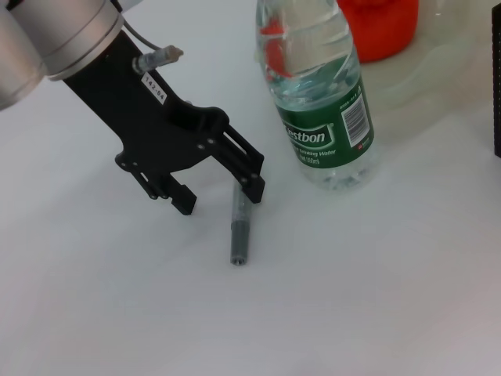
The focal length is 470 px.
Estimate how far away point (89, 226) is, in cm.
41.5
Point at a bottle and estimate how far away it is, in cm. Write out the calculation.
Position in the image: (308, 59)
Edges: (276, 102), (360, 77)
Size in pixels = √((360 − 276)² + (102 − 77)²) = 88 px
Actual size ≈ 5.3 cm
Distance from the camera = focal length × actual size / size in pixels = 470 × 5.3 / 88 = 28.3 cm
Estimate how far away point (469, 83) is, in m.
0.362
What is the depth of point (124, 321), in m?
0.333
